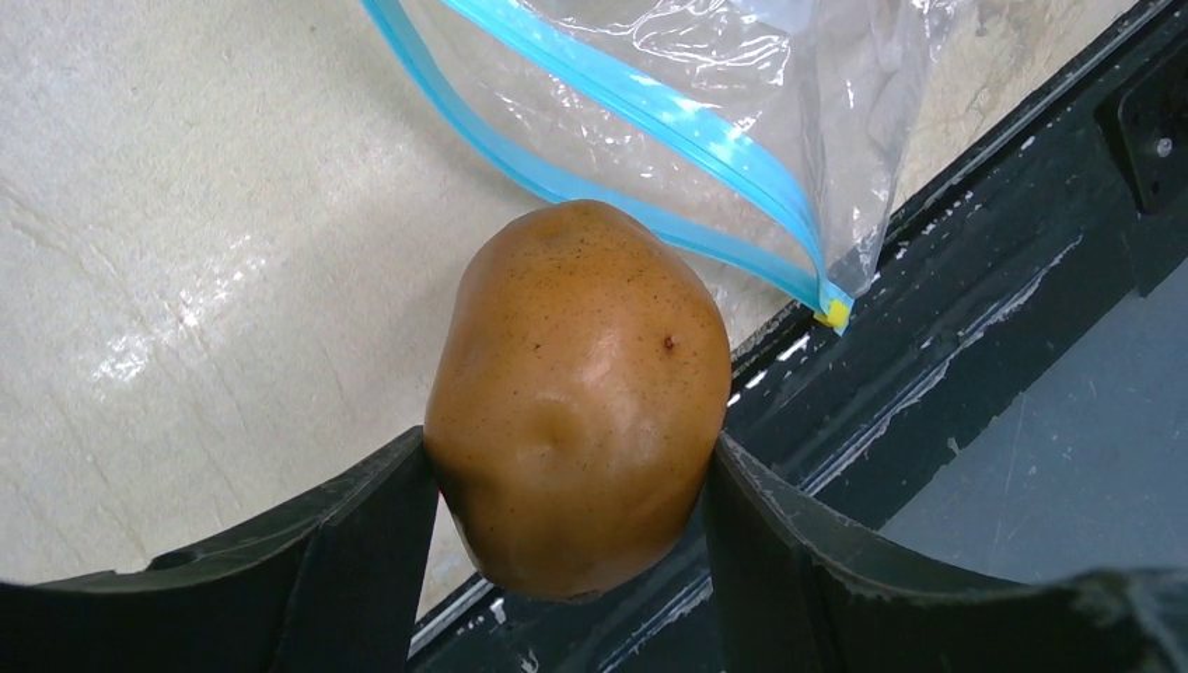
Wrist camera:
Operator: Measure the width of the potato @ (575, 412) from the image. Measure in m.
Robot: 0.060 m.
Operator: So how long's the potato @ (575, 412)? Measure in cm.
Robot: 8.5 cm.
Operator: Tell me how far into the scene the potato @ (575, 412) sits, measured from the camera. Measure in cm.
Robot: 11.4 cm.
